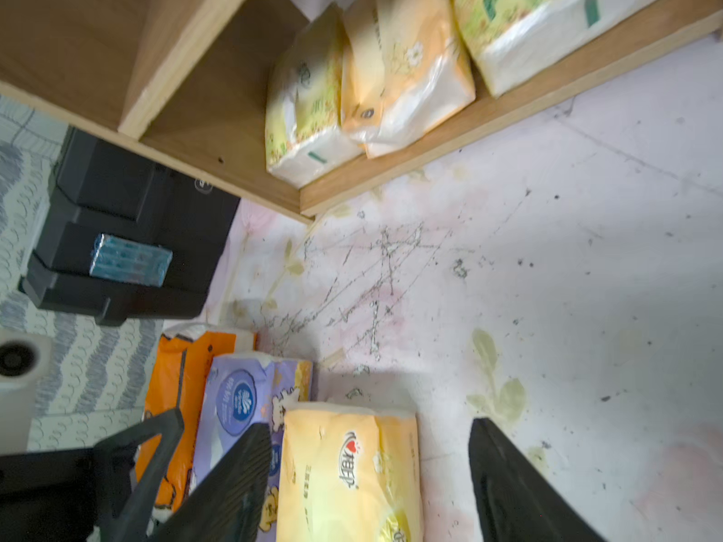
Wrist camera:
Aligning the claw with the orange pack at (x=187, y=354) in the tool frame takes 0.172 m to the left and 0.115 m down.
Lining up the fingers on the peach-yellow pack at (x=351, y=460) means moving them 0.010 m to the left and 0.091 m down.
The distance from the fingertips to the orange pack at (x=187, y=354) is 0.261 m.
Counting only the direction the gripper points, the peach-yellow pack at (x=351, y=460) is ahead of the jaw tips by 0.050 m.
